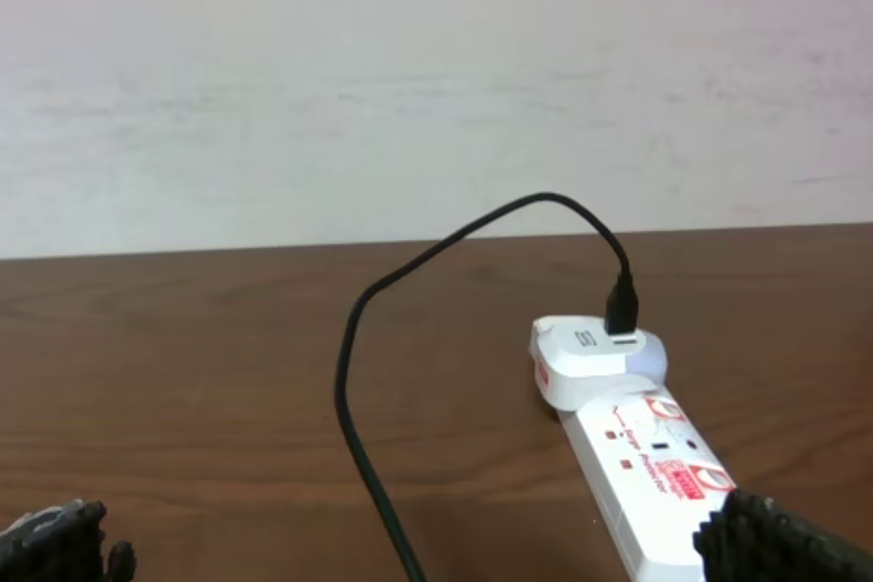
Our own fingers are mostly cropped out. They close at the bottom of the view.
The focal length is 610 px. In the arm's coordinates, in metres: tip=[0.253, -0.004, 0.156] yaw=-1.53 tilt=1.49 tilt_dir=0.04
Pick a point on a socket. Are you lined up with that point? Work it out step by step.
Socket: pixel (644, 468)
Going straight down, the gripper lands: below the image
Gap right in the image ≈ 0.118 m
Gap up in the image ≈ 0.166 m
Image right, in the arm's axes = (cos(yaw), sin(yaw)) = (cos(-1.53), sin(-1.53)) = (0.041, -0.999)
Image up, in the arm's axes = (-sin(yaw), cos(yaw)) = (0.999, 0.041)
Move = gap right × image right + gap up × image up = 0.118 × (0.041, -0.999) + 0.166 × (0.999, 0.041) = (0.171, -0.111) m
Target = tip + move = (0.253, -0.004) + (0.171, -0.111) = (0.424, -0.115) m
Distance to move = √(0.171² + (-0.111)²) = 0.204 m
Lined up (within 0.02 m)? 0.204 ≥ 0.02, so no
